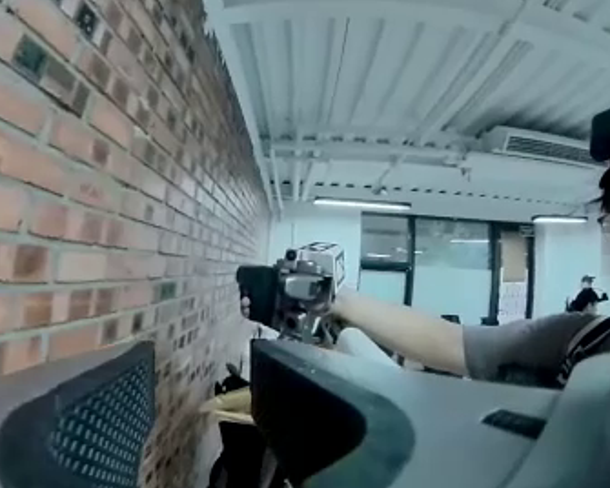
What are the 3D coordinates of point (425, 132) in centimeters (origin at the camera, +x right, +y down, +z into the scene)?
(112.3, -95.6, 243.7)

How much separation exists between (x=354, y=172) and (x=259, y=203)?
63.04 inches

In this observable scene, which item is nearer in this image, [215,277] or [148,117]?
[148,117]

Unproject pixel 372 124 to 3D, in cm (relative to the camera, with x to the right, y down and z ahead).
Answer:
(65.7, -105.5, 247.0)

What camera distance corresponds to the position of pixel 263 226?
3.131 meters

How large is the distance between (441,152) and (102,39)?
254.3cm

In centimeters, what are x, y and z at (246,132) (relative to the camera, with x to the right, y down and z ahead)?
(-33.4, -70.2, 160.9)

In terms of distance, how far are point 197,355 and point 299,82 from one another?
186.2cm

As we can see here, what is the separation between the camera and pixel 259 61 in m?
1.561

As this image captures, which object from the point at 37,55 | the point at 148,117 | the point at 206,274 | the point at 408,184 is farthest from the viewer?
the point at 408,184

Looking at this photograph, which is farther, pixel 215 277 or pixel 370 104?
pixel 370 104

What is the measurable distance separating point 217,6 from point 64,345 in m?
1.225

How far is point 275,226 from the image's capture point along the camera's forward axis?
430.2cm

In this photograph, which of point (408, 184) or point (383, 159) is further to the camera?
point (408, 184)

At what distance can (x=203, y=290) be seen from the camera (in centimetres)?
98.1

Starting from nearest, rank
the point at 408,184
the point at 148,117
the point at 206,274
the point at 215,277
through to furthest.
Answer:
the point at 148,117, the point at 206,274, the point at 215,277, the point at 408,184

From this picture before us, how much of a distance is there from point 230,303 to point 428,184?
376.6 centimetres

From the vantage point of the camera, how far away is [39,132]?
198mm

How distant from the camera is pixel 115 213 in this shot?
383mm

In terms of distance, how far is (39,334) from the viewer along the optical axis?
9.19 inches

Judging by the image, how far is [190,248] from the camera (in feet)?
2.597

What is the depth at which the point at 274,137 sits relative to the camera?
268.5cm

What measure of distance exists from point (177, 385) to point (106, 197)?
707 millimetres
